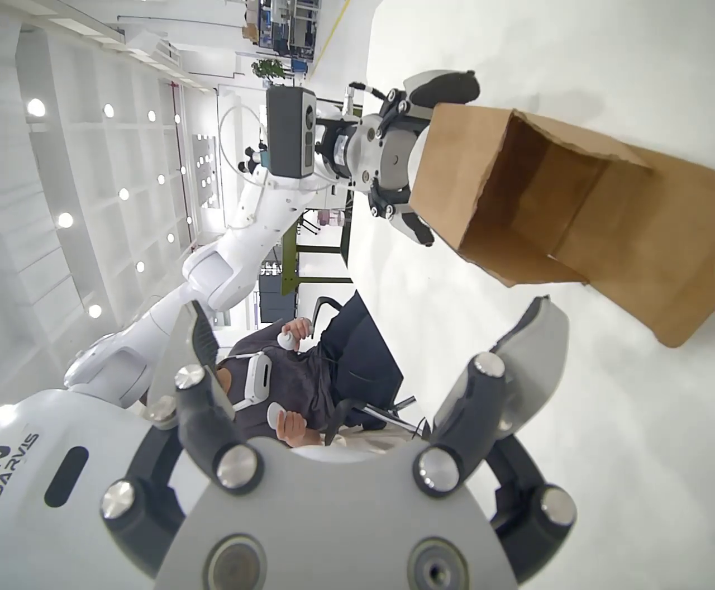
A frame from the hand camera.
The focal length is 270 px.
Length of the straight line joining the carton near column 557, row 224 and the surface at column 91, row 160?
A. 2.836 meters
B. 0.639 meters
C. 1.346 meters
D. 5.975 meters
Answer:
D
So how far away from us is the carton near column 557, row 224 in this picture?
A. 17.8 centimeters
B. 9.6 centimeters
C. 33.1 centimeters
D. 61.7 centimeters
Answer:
A
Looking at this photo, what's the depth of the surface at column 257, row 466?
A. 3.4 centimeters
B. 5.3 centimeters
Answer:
B
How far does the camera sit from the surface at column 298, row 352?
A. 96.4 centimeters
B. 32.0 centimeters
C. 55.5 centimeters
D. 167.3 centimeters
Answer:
A
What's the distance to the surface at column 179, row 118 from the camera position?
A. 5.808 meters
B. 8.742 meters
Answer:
A
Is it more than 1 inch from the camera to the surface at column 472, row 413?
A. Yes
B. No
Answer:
A
